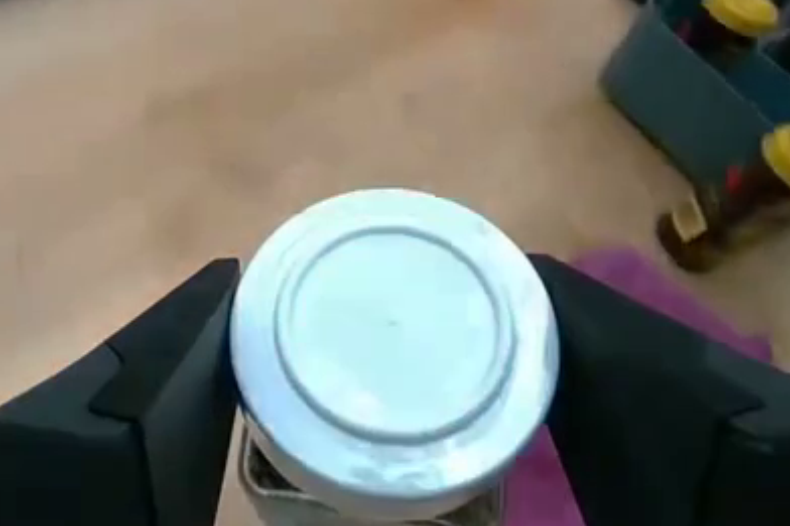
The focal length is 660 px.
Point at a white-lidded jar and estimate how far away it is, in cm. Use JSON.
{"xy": [393, 327], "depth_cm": 8.6}
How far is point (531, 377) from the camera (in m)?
0.082
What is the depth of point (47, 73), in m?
0.371
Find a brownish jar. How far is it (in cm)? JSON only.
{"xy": [778, 190], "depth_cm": 38.0}
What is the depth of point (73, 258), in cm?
32.1
